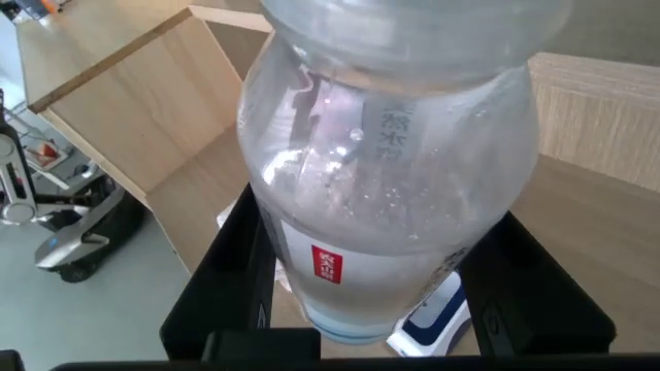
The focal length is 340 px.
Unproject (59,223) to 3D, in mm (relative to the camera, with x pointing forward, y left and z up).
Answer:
(1766, 1429, -207)

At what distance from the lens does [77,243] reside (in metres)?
1.630

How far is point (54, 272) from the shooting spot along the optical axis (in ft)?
5.479

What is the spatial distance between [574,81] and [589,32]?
0.119 ft

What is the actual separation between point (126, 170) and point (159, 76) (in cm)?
20.4

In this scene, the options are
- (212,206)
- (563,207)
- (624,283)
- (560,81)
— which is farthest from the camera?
(212,206)

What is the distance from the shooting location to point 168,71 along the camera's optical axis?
0.665m

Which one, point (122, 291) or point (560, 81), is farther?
point (122, 291)

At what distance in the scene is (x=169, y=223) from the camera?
64.7 cm

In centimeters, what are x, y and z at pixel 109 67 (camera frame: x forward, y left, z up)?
(60.7, 39.9, 21.0)

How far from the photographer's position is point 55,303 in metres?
1.677

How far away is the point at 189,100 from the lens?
0.712 m

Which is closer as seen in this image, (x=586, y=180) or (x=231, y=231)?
(x=231, y=231)

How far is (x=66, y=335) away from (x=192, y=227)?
144.1 cm

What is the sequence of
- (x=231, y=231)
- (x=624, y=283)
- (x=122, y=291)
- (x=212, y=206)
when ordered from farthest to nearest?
(x=122, y=291), (x=212, y=206), (x=624, y=283), (x=231, y=231)

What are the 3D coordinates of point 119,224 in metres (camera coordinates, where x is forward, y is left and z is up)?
(1.799, 1.131, -0.215)

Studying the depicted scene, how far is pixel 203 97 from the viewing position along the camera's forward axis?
0.726 meters

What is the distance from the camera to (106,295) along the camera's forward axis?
1621 millimetres

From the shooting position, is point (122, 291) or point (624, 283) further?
point (122, 291)

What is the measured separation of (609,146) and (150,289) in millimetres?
1746

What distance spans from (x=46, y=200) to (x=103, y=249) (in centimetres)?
35.9

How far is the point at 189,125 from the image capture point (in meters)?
0.733

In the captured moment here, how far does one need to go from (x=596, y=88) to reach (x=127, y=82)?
2.311 ft
